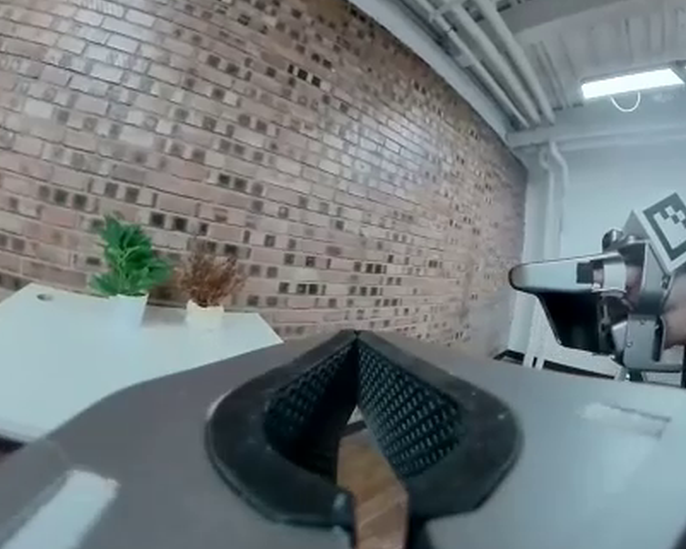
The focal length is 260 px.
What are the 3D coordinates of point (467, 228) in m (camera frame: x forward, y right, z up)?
(1.836, 0.960, 0.326)

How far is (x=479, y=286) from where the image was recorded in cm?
210.6

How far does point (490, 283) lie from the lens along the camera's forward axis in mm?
2244

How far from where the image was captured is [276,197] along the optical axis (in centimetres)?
94.6

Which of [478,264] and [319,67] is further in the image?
[478,264]

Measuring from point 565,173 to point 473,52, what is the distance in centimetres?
180.9

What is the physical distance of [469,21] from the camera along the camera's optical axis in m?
0.944

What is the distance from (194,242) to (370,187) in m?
0.824

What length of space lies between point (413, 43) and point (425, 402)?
6.200 ft

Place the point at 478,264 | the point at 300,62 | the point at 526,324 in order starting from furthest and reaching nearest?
the point at 526,324
the point at 478,264
the point at 300,62

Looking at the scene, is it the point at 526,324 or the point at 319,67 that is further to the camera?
the point at 526,324

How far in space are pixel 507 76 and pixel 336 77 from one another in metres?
1.425

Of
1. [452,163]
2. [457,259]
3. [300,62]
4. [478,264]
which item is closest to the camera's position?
[300,62]

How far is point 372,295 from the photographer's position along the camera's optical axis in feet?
4.431

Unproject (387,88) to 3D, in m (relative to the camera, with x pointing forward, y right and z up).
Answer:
(1.141, 0.243, 0.997)

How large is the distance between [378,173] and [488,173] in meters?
1.376

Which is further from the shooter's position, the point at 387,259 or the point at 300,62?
the point at 387,259

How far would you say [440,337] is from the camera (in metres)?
1.843

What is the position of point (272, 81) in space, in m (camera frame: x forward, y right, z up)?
(0.811, -0.289, 0.746)

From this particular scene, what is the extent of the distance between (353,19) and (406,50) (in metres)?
0.428

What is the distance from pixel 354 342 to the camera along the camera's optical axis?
0.108 meters

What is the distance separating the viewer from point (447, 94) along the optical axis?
1.458 m

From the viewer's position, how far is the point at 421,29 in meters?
1.198
